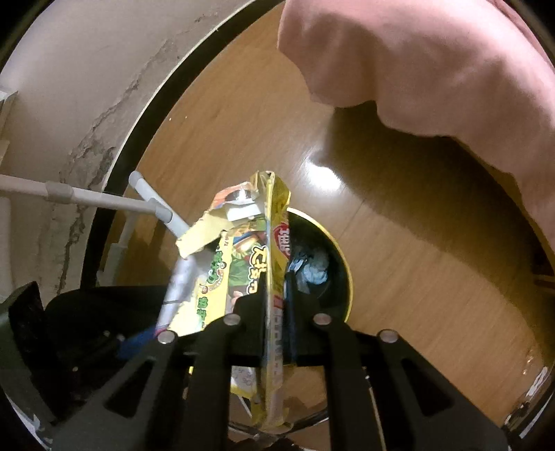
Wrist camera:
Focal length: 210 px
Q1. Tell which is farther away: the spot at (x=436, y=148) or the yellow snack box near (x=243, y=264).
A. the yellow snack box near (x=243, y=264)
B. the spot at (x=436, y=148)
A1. B. the spot at (x=436, y=148)

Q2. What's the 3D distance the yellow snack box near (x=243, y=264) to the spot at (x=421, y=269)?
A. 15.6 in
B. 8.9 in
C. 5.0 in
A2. A. 15.6 in

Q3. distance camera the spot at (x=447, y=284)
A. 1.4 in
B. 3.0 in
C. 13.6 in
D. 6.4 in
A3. C. 13.6 in

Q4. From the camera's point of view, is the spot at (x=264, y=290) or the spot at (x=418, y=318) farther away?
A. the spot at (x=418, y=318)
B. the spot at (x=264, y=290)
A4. A. the spot at (x=418, y=318)

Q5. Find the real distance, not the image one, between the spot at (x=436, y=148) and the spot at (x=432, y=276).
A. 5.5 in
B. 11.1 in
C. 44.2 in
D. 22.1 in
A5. B. 11.1 in

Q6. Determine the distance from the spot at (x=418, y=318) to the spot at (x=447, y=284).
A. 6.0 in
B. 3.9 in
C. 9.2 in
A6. B. 3.9 in

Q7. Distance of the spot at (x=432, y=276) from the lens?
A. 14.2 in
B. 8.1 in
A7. A. 14.2 in

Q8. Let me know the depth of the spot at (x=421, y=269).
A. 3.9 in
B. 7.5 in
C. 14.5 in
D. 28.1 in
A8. C. 14.5 in

